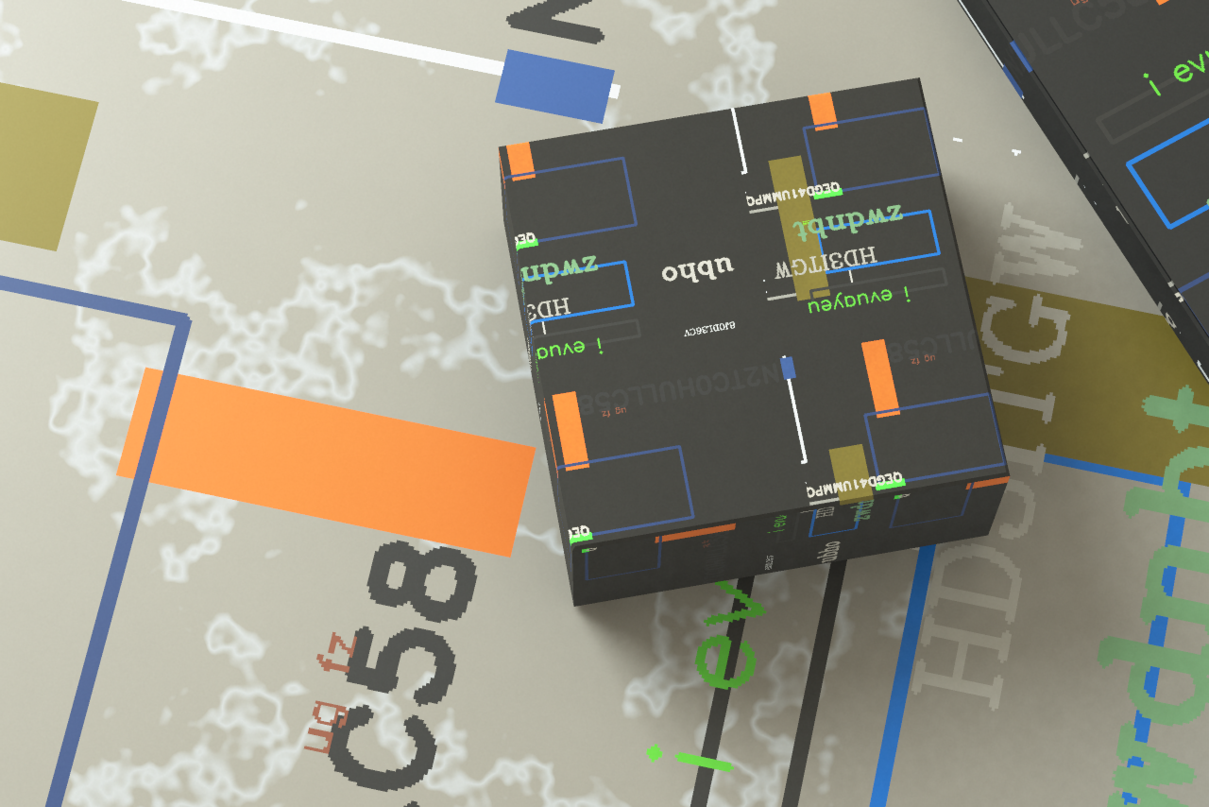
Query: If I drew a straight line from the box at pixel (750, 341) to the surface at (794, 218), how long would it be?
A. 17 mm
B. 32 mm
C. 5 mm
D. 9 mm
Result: B. 32 mm
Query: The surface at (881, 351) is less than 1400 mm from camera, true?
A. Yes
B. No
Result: A. Yes
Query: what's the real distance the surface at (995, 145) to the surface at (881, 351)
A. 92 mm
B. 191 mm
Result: A. 92 mm
